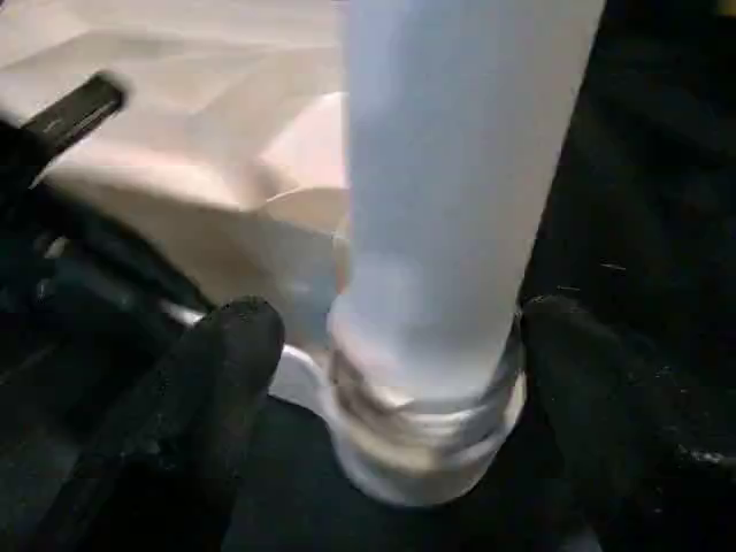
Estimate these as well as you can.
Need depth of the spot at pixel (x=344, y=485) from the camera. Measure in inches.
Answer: 6.9
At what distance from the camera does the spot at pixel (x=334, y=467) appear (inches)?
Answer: 7.1
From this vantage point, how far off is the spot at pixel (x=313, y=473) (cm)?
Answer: 17.9
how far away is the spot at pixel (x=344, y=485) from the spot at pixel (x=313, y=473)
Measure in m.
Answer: 0.013
